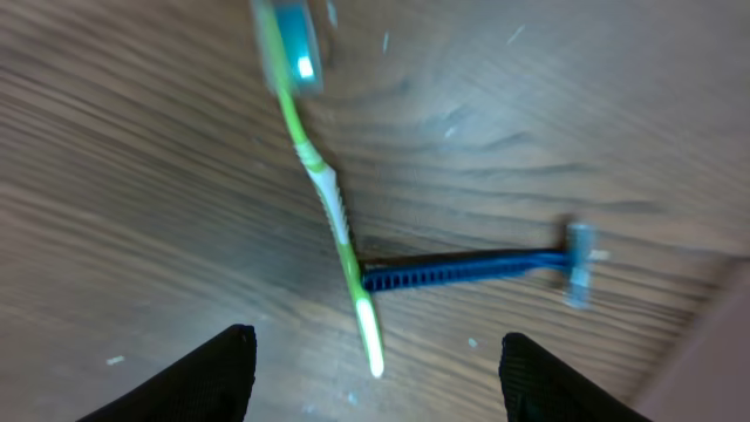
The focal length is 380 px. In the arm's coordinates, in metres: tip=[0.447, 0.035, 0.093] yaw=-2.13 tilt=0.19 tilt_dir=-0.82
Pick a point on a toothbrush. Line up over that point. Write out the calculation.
Toothbrush: pixel (331, 205)
Spot straight below the gripper: (365, 226)
Error right in the picture ~ -0.017 m
Error up in the picture ~ 0.012 m
Picture right, in the arm's axes = (cos(yaw), sin(yaw)) = (cos(-2.13), sin(-2.13)) = (-0.531, -0.848)
Picture up, in the arm's axes = (-sin(yaw), cos(yaw)) = (0.848, -0.531)
Move = error right * picture right + error up * picture up = -0.017 * (-0.531, -0.848) + 0.012 * (0.848, -0.531) = (0.019, 0.008) m
Goal = tip + move = (0.447, 0.035) + (0.019, 0.008) = (0.466, 0.043) m
Length of the move = sqrt(0.019**2 + 0.008**2) = 0.021 m
Lined up before moving (within 0.02 m)? 0.021 >= 0.02, so no
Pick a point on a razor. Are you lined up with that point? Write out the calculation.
Razor: pixel (470, 270)
Spot straight below the gripper: (365, 226)
Error right in the picture ~ 0.053 m
Error up in the picture ~ -0.021 m
Picture right, in the arm's axes = (cos(yaw), sin(yaw)) = (cos(-2.13), sin(-2.13)) = (-0.531, -0.848)
Picture up, in the arm's axes = (-sin(yaw), cos(yaw)) = (0.848, -0.531)
Move = error right * picture right + error up * picture up = 0.053 * (-0.531, -0.848) + (-0.021) * (0.848, -0.531) = (-0.046, -0.034) m
Goal = tip + move = (0.447, 0.035) + (-0.046, -0.034) = (0.401, 0.001) m
Length of the move = sqrt((-0.046)**2 + (-0.034)**2) = 0.057 m
Lined up (within 0.02 m)? 0.057 >= 0.02, so no
